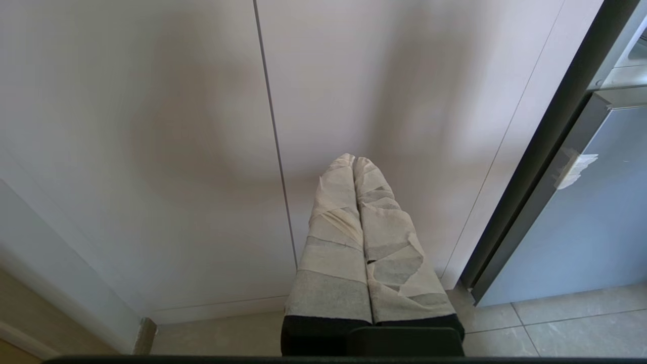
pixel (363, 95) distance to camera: 0.57 m
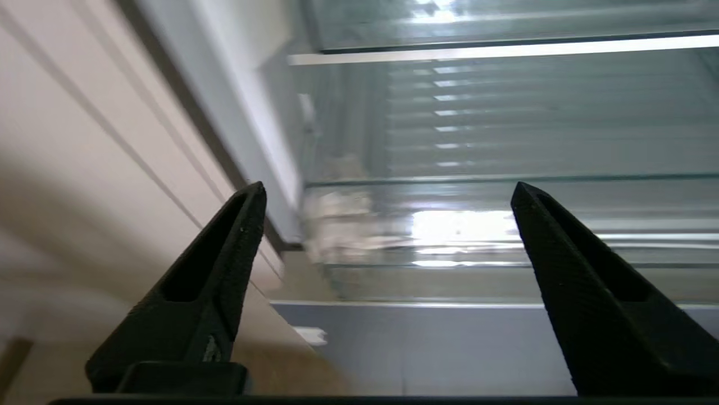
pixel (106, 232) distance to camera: 0.46 m
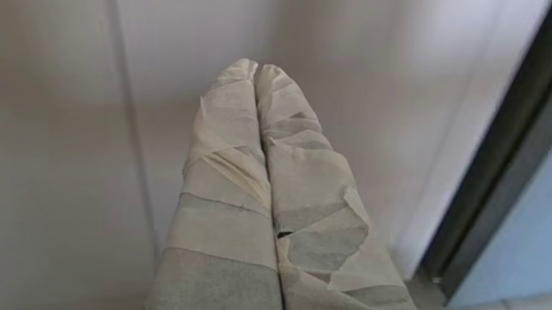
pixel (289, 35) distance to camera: 0.64 m
